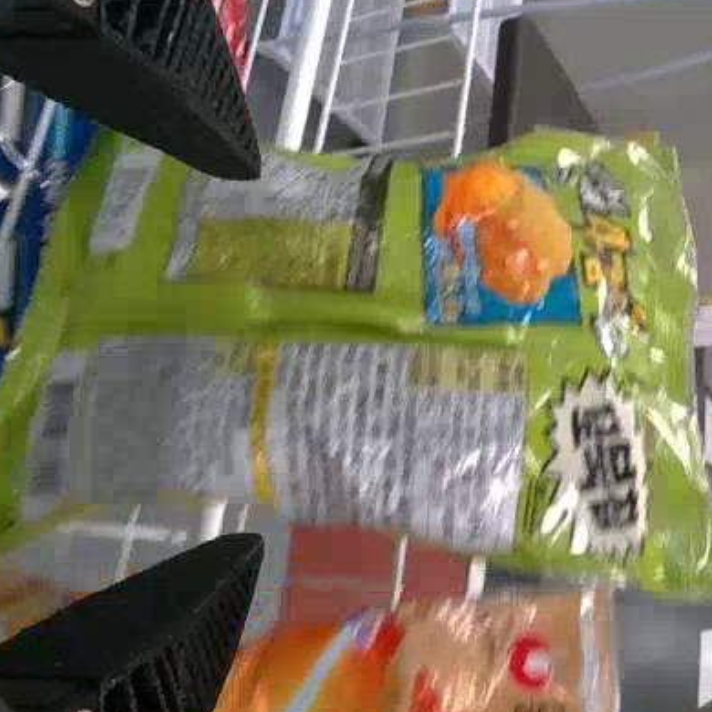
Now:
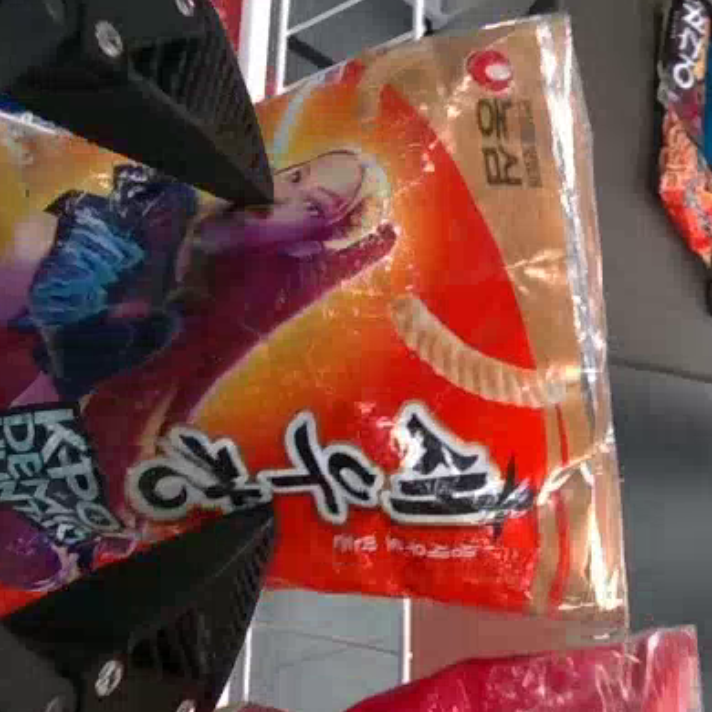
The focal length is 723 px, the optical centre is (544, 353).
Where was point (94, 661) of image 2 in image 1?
on the gripper
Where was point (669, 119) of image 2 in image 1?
hidden
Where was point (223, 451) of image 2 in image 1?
out of view
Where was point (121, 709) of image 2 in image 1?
on the gripper
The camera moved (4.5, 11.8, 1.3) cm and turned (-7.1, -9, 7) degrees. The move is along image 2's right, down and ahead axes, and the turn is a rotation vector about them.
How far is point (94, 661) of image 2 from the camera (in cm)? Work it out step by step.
In image 1: it moves with the camera, so can't triangulate
Depth by eye ≈ 9.9 cm
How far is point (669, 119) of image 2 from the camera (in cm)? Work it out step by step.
In image 1: hidden, so can't triangulate
Depth by eye ≈ 112.4 cm
